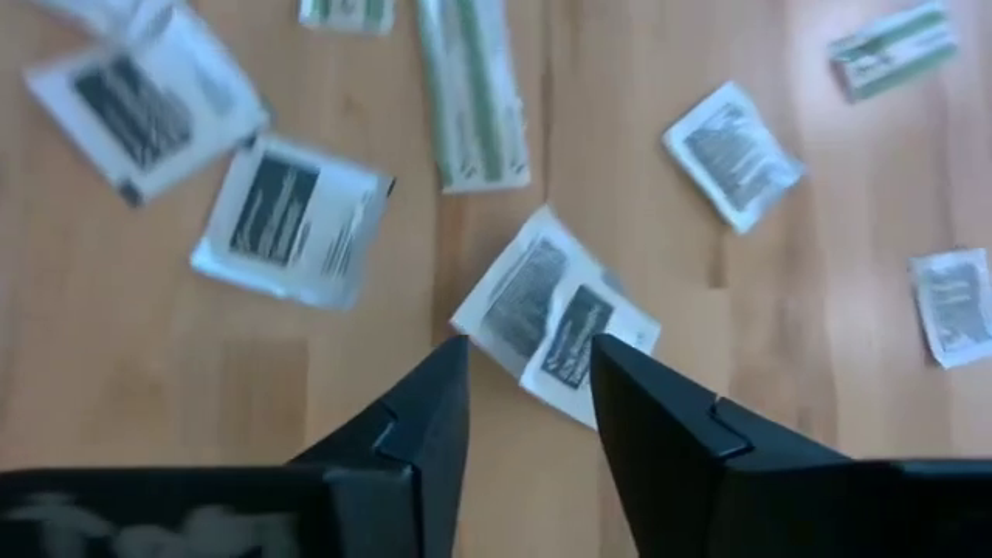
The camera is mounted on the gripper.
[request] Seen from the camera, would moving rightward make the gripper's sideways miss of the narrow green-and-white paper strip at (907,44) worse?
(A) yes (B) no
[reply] B
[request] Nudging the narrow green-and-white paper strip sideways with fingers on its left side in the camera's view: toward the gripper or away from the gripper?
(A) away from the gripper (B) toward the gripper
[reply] A
